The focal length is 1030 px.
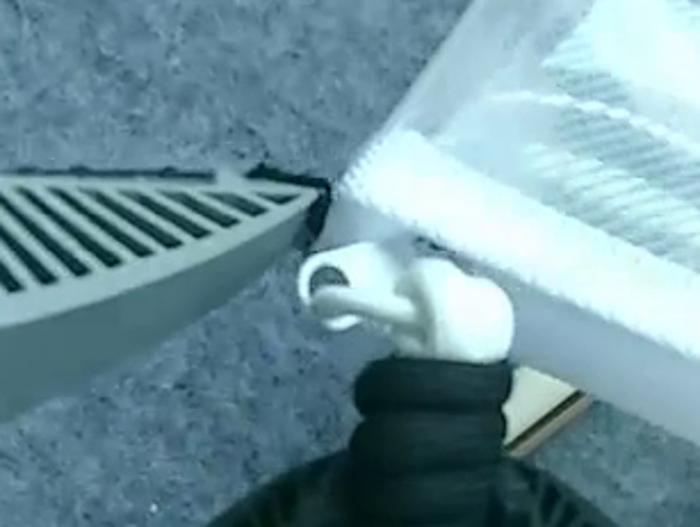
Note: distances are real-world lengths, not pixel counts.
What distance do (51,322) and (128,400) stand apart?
0.11m

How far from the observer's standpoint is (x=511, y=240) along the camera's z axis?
0.13m

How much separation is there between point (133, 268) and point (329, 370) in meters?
0.10

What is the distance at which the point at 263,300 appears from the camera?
21.7cm

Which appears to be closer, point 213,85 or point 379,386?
point 379,386

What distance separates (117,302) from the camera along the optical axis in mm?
112

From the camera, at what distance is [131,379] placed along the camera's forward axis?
21.8cm

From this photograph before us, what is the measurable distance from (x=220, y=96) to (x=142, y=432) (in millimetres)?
73

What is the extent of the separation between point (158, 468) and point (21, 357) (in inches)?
4.41

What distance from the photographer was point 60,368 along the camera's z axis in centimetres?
11.1

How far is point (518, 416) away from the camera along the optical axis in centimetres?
19.5

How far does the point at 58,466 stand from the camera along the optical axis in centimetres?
21.7

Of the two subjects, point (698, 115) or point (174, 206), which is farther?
point (698, 115)

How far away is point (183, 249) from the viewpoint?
4.74 inches

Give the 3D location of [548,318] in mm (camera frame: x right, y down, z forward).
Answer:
(26, 7, 133)

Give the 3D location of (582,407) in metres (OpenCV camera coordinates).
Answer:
(0.045, 0.028, 0.197)

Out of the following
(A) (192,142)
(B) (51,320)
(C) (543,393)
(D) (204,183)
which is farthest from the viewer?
(A) (192,142)

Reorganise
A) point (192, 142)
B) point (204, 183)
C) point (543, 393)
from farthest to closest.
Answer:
point (192, 142) → point (543, 393) → point (204, 183)

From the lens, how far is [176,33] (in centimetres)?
23.3

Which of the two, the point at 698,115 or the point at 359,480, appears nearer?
the point at 359,480

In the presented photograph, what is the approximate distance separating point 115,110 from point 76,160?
0.01 metres

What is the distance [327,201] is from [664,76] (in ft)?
0.33

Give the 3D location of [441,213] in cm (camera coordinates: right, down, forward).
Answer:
(1.1, -0.6, 12.8)
